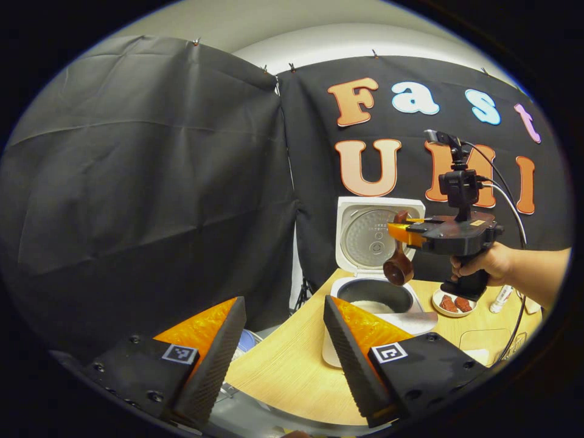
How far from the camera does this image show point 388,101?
2.298 feet

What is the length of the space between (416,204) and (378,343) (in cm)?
42.9

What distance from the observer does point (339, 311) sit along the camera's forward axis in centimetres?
12.0

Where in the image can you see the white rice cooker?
(331, 350)

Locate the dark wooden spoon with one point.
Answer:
(398,266)

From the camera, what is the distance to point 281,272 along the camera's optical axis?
1.097 meters

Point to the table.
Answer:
(281, 378)

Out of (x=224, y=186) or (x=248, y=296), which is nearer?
(x=224, y=186)

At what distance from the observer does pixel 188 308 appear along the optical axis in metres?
0.577

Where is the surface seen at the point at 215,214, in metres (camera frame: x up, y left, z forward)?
(0.020, 0.278, 0.665)

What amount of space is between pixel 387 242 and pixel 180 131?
73.6cm

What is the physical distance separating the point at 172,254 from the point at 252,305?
1.886 feet

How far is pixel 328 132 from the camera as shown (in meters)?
0.940

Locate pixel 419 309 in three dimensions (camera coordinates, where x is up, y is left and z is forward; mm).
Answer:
(-213, -273, 304)

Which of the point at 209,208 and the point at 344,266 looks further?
the point at 209,208

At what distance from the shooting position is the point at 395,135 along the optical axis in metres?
0.729

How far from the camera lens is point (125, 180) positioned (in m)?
0.378

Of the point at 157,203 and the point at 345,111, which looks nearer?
the point at 157,203

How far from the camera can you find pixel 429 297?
549 mm

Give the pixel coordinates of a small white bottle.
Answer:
(501, 298)

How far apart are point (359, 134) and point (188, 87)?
2.596 feet
